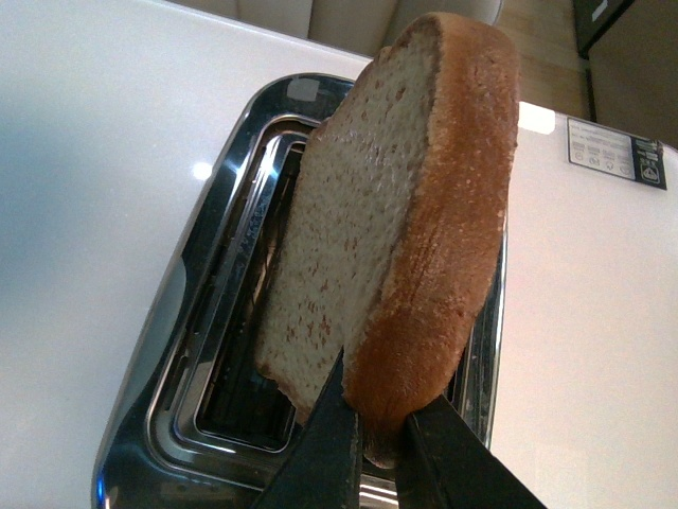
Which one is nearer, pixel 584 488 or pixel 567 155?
pixel 584 488

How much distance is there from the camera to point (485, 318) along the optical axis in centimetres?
19.9

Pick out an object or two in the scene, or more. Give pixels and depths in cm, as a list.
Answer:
- bread [393,243]: 7.6 cm
- chrome toaster [202,319]: 17.4 cm
- dark label [620,155]: 53.4 cm

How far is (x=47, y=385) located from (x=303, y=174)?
28.7cm

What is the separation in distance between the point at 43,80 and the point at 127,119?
0.093 meters

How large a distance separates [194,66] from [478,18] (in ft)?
1.292

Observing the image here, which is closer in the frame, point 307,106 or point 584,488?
point 307,106

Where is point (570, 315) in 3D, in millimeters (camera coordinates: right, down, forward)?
(241, 58, 437)

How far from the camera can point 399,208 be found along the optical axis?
80 mm

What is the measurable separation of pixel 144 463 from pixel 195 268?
76 millimetres

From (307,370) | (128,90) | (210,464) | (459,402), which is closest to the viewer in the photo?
(307,370)

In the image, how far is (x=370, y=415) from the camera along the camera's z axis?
7.5 centimetres

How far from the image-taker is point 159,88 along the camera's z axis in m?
0.446

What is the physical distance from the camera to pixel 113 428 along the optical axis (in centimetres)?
15.5

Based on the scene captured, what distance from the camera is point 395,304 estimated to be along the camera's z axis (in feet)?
0.236

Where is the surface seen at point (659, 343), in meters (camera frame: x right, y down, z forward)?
(0.341, 0.089, 0.445)

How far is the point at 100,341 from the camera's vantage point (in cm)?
34.1

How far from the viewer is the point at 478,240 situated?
0.073 metres
